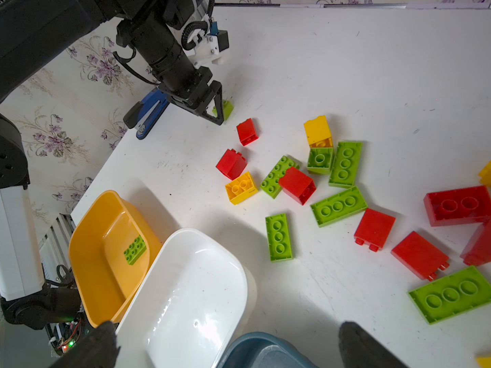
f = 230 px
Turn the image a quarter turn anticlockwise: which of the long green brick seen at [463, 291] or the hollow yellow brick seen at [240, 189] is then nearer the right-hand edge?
the long green brick

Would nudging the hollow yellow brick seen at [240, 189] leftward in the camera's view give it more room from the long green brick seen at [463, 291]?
yes

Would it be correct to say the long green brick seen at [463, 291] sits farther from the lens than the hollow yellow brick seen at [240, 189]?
no

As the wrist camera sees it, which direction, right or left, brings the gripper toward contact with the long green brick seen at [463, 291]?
right

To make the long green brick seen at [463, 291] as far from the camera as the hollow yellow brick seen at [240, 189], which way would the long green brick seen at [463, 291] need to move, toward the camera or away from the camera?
away from the camera

